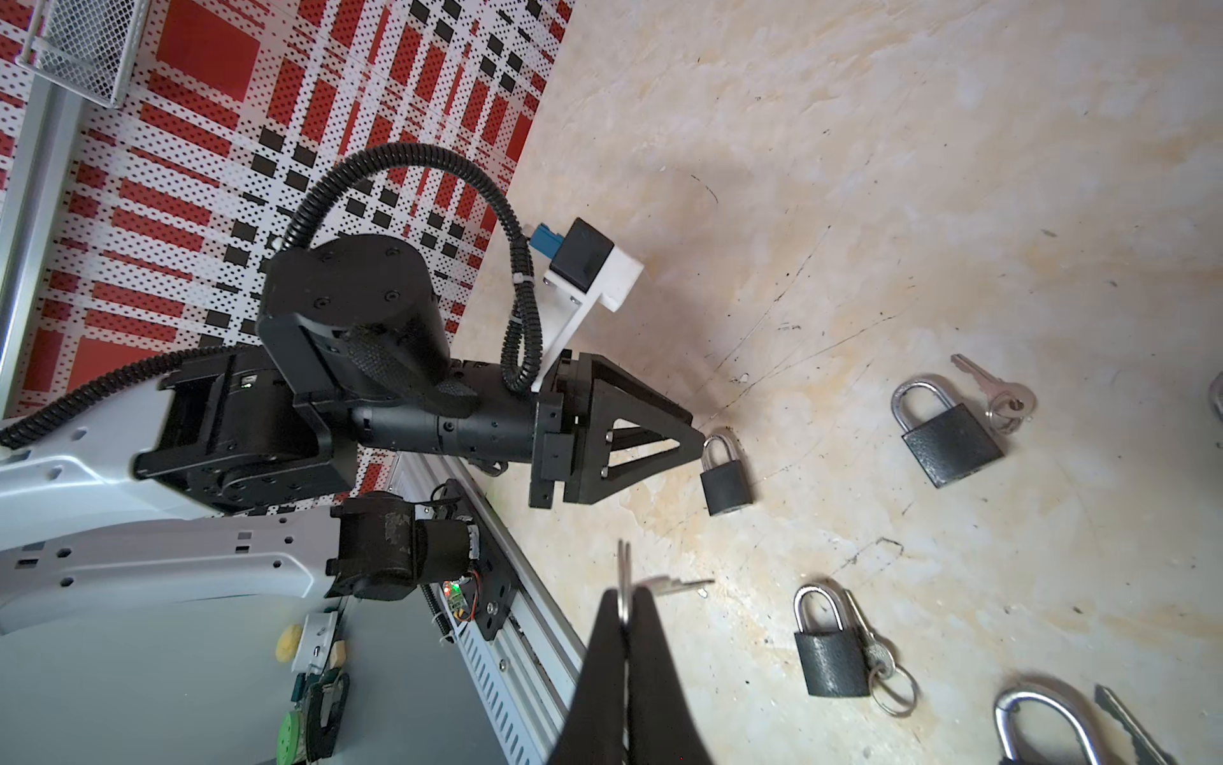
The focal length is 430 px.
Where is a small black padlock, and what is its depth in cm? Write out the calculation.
Pixel: (728, 492)
Edges: (713, 433), (731, 511)
Size in pixels = sqrt((731 - 713)^2 + (511 - 433)^2) = 80 px
Actual size ≈ 5.5 cm
Depth = focal length * actual size / size in pixels = 430 * 5.5 / 80 = 29.6 cm
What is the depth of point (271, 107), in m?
0.51
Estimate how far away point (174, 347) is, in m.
0.53
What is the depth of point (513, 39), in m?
0.65
